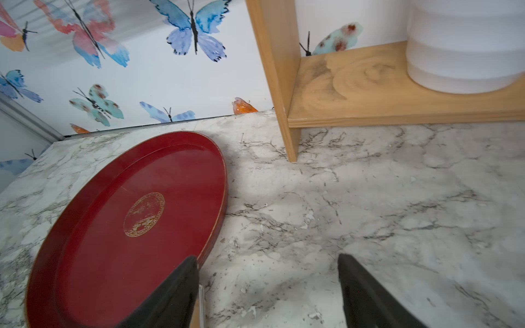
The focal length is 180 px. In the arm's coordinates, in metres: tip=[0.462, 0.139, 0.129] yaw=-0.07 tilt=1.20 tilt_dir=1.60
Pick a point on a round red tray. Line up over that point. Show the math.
Round red tray: at (143, 217)
Where the gripper would land: (294, 301)
Error right in the picture: about -0.228 m
Error up in the picture: about 0.104 m
Picture right, in the arm's axes = (cos(yaw), sin(yaw)) = (cos(-0.07), sin(-0.07)) = (0.998, -0.070)
Picture up, in the arm's axes = (-sin(yaw), cos(yaw)) = (0.070, 0.998)
Move = error right * picture right + error up * picture up = -0.228 * (0.998, -0.070) + 0.104 * (0.070, 0.998) = (-0.220, 0.120) m
Goal = tip + move = (0.462, 0.139) + (-0.220, 0.120) = (0.242, 0.259) m
Distance to move = sqrt((-0.220)^2 + 0.120^2) = 0.251 m
Lined up to begin with (within 0.02 m)? 0.251 >= 0.02, so no
